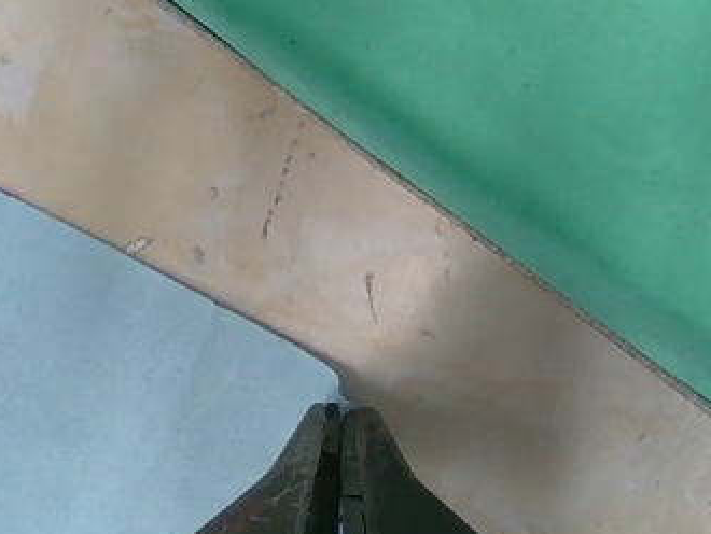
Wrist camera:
What's the distance from my viewpoint to point 662,225? In centimeters, please. Round it. Answer in JSON.
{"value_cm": 13}
How far from point 684,461 is point 233,410? In centimeters, please. Round it. Answer in JSON.
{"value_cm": 8}
From where this photo was taken, how far away is point 287,270? In centimeters, please. Round it. Answer in JSON.
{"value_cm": 15}
I want to know how far point 449,485 is from the camera. In centimeters, please. Round it. Answer in JSON.
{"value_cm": 15}
Quick one: depth of point 684,461? In centimeters, please. Round it. Answer in JSON.
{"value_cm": 14}
Can you tell if point 233,410 is more than 40 cm away from the camera? Answer in JSON.
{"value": false}
Estimate how far from the lens point 337,192 is. In centimeters, please. Round it. Answer in JSON.
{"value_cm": 15}
